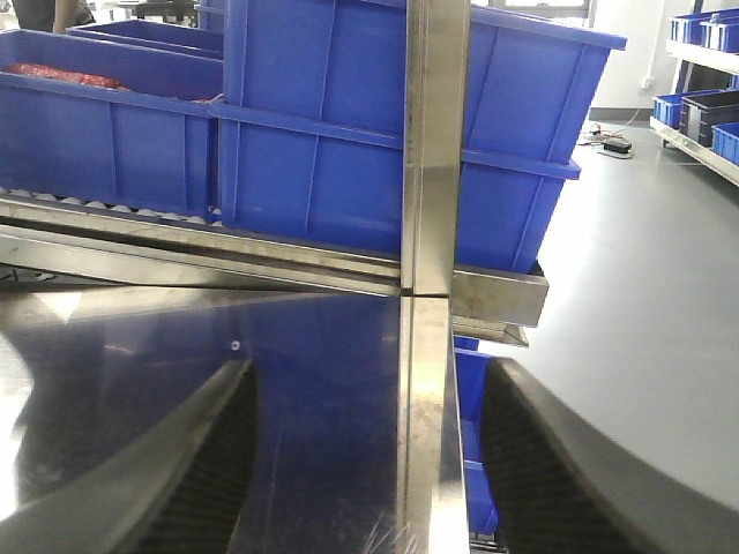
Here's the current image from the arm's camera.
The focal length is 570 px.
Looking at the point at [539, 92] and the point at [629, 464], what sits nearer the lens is the point at [629, 464].
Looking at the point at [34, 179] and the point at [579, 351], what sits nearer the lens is the point at [34, 179].
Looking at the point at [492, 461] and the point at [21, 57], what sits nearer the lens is the point at [492, 461].
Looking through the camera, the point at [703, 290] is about 2448 millimeters away.
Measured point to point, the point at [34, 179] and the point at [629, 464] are 938 millimeters apart.
